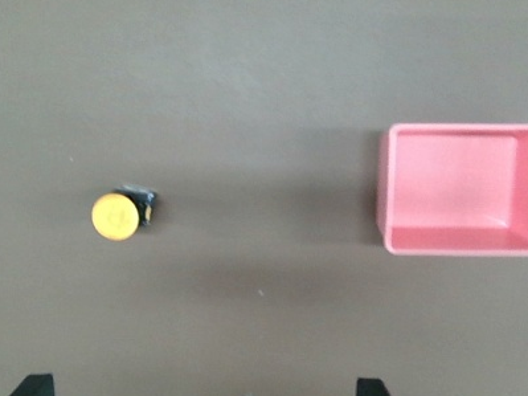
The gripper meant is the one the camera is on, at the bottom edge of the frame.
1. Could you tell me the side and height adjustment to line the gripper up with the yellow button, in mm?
Needs 94 millimeters left and 17 millimeters up to point at the yellow button.
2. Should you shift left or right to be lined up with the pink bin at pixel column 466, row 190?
Going by the photo, right.
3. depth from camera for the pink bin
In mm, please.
I'd estimate 491 millimeters.
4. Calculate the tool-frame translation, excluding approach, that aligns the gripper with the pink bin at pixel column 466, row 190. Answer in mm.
In the tool frame, pointing the fingers straight at the pink bin at pixel column 466, row 190 calls for a shift of 228 millimeters right and 35 millimeters up.
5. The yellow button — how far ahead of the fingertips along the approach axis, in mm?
Approximately 270 millimeters.
